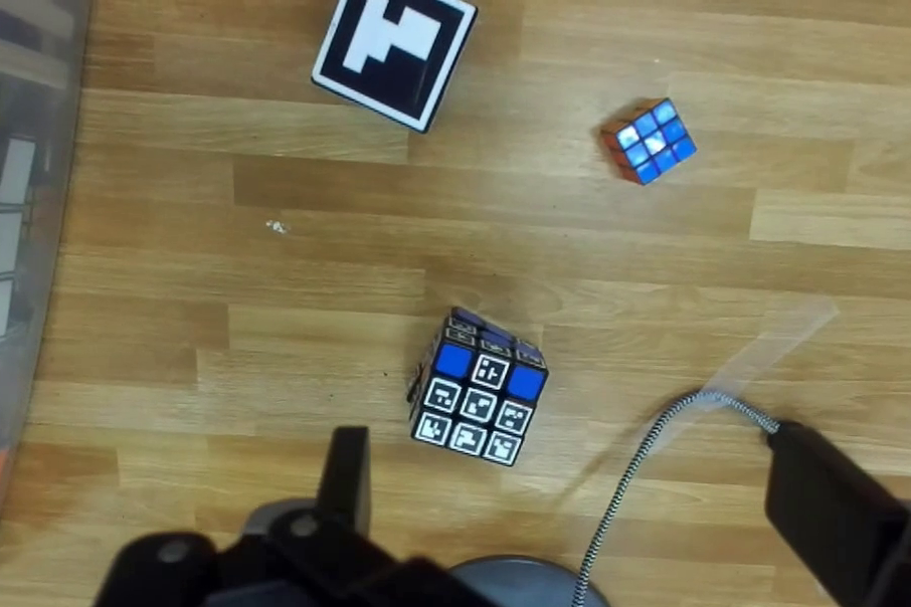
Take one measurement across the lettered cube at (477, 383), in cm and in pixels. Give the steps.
Actual size ≈ 7.1 cm
Edges: (453, 450), (498, 327)
Apparent size = sqrt((498 - 453)^2 + (450 - 327)^2) = 131 px
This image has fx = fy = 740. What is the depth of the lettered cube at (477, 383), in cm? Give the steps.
Depth = focal length * actual size / apparent size = 740 * 7.1 / 131 = 40.1 cm
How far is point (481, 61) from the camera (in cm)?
37.3
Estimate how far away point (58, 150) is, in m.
0.374
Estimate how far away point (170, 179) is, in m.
0.393
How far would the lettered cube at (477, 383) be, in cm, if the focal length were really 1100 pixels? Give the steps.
Depth = focal length * actual size / apparent size = 1100 * 7.1 / 131 = 59.6 cm
